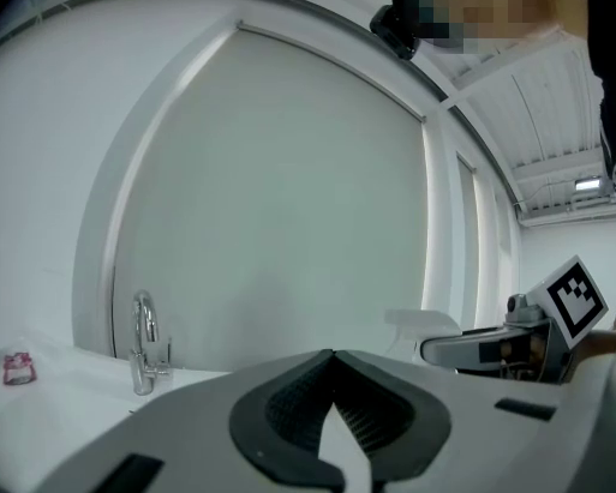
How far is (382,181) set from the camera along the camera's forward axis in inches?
37.99

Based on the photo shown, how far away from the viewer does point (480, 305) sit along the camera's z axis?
1.23 m

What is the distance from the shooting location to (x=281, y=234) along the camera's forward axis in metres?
0.72

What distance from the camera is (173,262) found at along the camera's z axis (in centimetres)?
57.4

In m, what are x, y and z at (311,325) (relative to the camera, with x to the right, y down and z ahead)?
(0.009, 0.330, 0.711)

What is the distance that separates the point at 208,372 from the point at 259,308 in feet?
0.93

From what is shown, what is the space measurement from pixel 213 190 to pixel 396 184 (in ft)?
3.19

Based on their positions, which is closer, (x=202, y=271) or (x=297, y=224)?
(x=202, y=271)

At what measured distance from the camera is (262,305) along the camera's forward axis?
659mm

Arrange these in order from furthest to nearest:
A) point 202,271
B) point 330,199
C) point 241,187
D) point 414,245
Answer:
point 414,245 → point 330,199 → point 241,187 → point 202,271

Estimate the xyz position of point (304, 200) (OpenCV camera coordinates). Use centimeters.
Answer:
(-1.7, -19.6, 77.7)

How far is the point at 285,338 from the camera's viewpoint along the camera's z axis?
66.7 centimetres

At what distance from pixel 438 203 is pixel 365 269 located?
2.494ft

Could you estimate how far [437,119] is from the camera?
1125 millimetres

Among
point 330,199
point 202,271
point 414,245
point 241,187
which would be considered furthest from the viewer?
point 414,245

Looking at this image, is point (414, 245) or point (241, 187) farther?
point (414, 245)

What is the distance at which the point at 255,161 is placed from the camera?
0.72m

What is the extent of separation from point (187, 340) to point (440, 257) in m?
1.35

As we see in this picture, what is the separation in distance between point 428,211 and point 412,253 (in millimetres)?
373

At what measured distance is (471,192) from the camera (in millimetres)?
1446

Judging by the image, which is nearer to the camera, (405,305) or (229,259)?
(229,259)

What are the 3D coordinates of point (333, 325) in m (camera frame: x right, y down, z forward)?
(0.106, 0.350, 0.744)

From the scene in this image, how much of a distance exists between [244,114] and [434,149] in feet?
4.32
